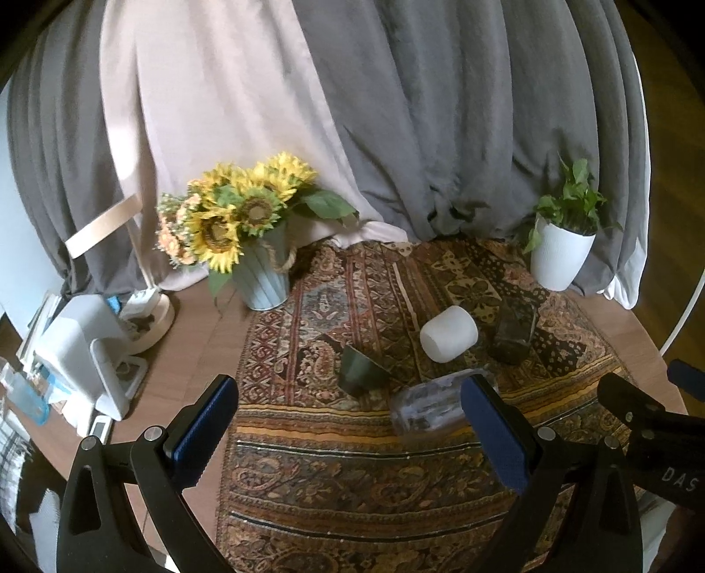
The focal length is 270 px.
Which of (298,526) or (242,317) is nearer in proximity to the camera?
(298,526)

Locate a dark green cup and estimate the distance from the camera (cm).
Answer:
[360, 371], 31.9 cm

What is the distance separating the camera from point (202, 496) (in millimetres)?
236

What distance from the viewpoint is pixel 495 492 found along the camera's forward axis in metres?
0.216

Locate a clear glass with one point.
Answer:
(434, 408)

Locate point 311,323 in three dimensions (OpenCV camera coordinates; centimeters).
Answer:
(-6.6, 4.4, 46.7)

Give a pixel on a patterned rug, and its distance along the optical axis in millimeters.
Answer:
(353, 463), 275 millimeters

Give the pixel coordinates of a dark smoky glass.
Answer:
[513,329]

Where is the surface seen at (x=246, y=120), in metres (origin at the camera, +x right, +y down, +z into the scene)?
(-0.189, -0.327, 0.394)

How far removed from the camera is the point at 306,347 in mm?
426

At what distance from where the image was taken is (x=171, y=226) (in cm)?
31.9

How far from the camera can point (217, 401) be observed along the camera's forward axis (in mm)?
87

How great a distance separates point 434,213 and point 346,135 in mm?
245

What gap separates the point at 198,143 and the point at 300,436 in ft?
1.756

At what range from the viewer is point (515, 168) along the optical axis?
0.479 m

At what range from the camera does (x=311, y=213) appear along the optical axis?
51.5 centimetres

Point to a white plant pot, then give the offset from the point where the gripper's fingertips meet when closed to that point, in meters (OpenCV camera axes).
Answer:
(560, 258), offset (0.410, -0.113, 0.274)

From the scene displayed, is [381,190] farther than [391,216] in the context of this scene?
No

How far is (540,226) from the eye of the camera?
16.32 inches

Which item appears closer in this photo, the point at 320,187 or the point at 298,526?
the point at 298,526

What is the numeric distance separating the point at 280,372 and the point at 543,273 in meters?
0.541

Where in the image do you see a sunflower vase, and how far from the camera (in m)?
(262, 278), 0.454 m

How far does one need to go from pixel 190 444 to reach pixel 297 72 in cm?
55.4
